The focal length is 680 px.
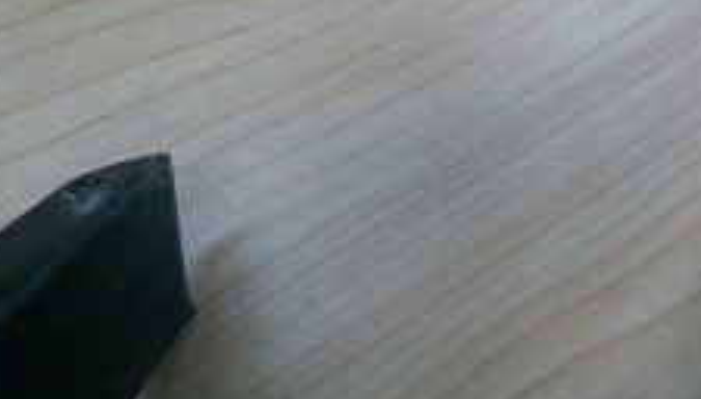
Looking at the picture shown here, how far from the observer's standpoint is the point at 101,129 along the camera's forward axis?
0.114m

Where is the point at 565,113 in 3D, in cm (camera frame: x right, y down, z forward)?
(3.5, -1.4, 10.6)

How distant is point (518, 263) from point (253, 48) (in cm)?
5.7

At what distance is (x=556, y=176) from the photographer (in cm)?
10.2

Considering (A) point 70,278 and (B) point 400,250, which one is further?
(B) point 400,250

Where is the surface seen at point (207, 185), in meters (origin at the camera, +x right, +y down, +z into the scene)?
(-0.022, -0.002, 0.108)

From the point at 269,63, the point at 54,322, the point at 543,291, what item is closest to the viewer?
the point at 54,322

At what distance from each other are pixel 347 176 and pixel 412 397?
3.4cm

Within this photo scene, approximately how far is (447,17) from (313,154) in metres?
0.034

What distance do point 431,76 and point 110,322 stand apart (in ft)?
0.204

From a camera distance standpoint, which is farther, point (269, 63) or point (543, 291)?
point (269, 63)

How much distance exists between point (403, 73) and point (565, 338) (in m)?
0.050

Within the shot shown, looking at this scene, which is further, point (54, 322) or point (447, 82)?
point (447, 82)

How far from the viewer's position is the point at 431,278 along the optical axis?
98 mm

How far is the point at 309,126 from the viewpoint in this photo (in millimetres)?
110

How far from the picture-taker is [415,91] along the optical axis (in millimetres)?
111

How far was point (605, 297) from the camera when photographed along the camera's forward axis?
94 millimetres

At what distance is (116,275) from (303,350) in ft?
0.099

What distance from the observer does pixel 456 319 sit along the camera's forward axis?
96mm

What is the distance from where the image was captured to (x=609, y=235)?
97mm

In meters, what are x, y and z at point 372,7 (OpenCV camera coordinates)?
(0.004, -0.034, 0.118)

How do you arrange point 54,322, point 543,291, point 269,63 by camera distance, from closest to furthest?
point 54,322 < point 543,291 < point 269,63

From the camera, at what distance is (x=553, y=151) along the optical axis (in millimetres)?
104
